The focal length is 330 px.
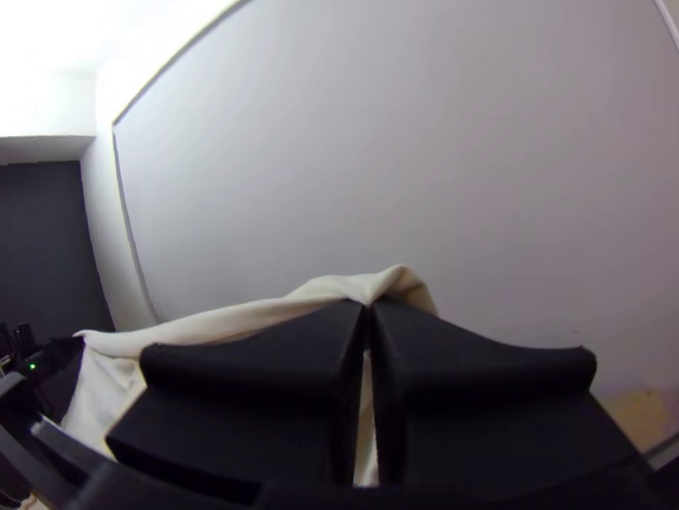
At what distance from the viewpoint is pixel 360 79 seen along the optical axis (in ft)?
2.005

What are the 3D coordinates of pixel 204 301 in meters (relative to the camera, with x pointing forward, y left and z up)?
(1.003, 0.448, -0.162)

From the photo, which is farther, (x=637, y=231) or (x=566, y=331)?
(x=566, y=331)

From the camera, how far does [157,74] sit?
2.869 ft

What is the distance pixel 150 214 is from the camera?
103.0 cm

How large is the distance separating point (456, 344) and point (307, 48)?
768 mm

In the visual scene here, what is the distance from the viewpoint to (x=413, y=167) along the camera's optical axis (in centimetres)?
62.1

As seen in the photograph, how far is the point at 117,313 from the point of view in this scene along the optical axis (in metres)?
1.355

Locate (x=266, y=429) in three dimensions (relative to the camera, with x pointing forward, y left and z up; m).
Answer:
(0.037, 0.010, -0.023)

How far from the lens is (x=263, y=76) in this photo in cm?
70.6

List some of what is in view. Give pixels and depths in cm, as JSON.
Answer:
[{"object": "t-shirt", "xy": [267, 310], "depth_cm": 14.1}]

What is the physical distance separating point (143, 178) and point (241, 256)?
0.536 metres

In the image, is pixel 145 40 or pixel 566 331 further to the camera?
pixel 145 40

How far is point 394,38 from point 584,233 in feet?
1.840

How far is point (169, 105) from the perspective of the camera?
875 millimetres

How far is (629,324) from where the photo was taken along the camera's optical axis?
49.1 cm

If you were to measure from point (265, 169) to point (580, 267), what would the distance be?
29.74 inches
